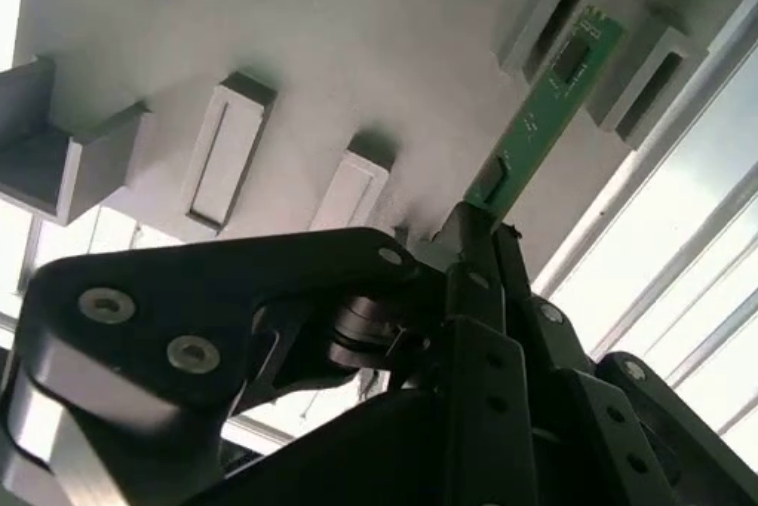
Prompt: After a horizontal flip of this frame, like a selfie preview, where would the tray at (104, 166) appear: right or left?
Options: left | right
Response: right

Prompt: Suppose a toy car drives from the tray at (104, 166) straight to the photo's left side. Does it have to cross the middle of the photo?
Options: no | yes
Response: no

